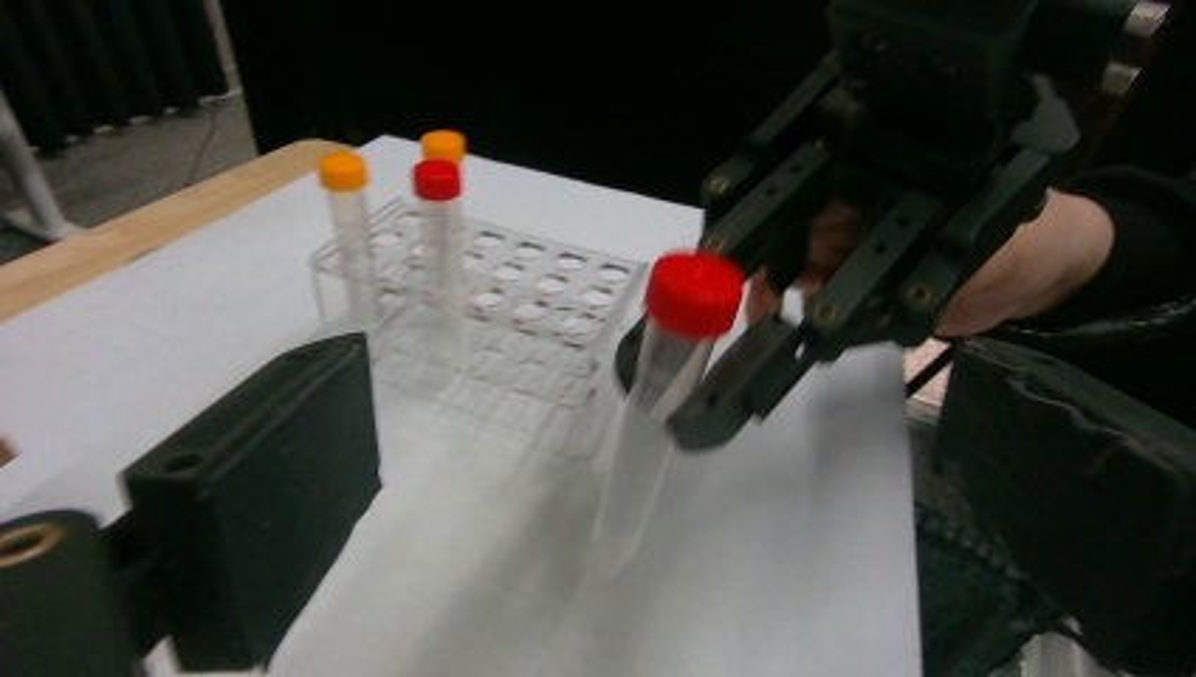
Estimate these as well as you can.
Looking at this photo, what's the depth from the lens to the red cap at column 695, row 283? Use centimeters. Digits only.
13.3
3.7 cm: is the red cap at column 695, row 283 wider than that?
No.
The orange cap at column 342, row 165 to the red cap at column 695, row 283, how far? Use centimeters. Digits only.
20.8
